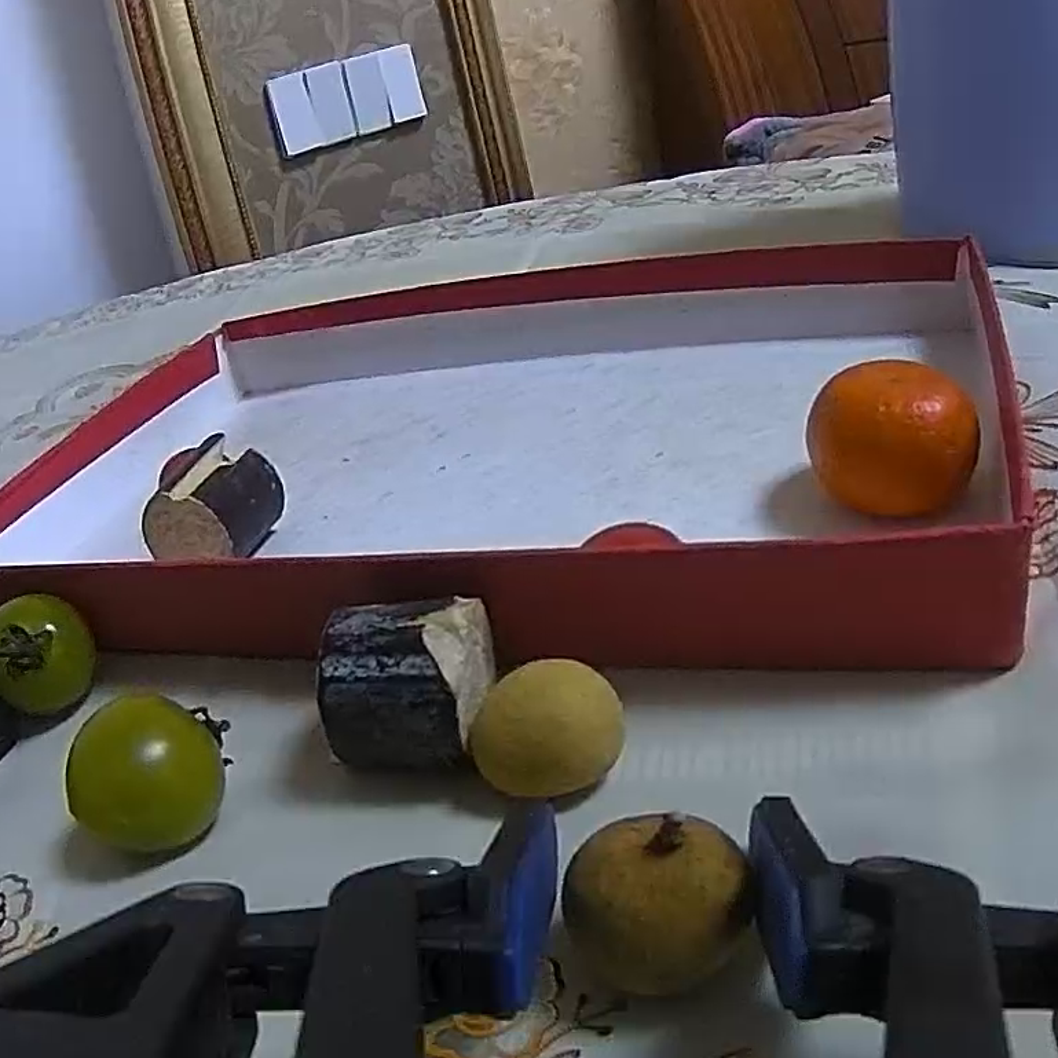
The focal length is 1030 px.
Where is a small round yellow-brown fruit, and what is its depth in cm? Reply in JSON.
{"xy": [545, 733], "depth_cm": 18.6}
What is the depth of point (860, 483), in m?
0.244
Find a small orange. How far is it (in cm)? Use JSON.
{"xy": [889, 423], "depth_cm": 23.9}
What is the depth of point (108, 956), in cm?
7.7
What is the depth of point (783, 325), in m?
0.361
